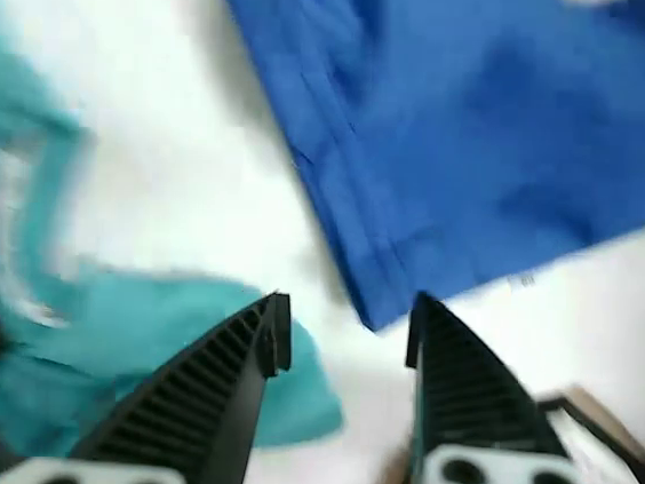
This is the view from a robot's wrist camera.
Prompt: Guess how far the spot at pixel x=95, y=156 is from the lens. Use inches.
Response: 7.9 inches

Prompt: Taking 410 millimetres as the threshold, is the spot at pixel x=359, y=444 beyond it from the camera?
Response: no

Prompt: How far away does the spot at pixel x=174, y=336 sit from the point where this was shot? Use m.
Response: 0.205 metres

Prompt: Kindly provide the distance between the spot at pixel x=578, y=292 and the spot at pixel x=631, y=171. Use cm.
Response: 5.4 centimetres

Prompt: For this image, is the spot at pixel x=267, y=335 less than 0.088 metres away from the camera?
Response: no

